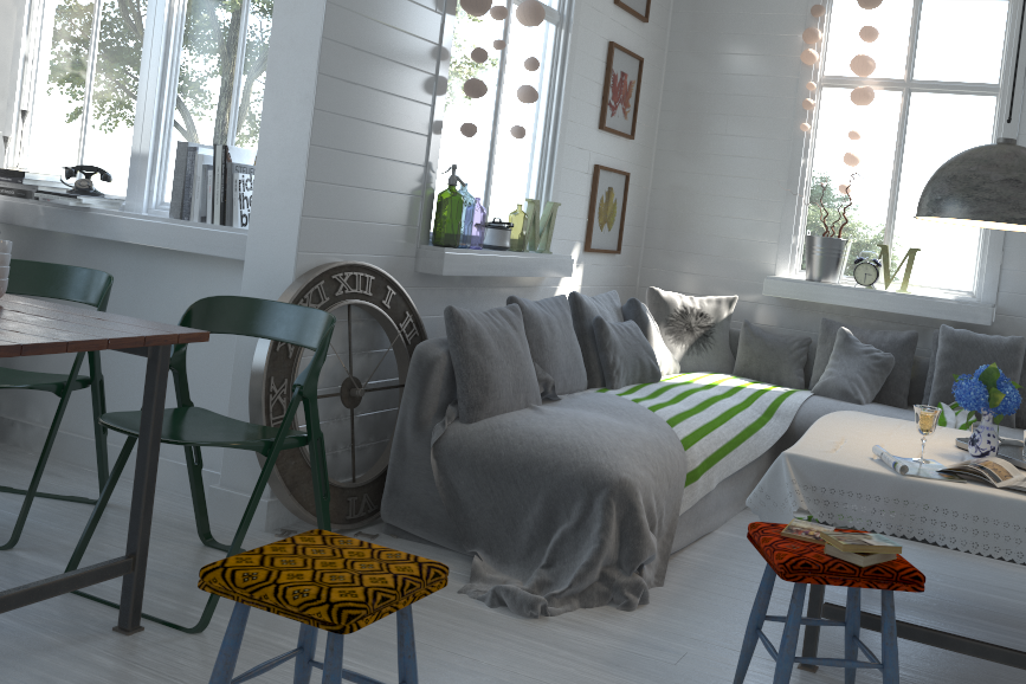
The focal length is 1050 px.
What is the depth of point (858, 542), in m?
2.988
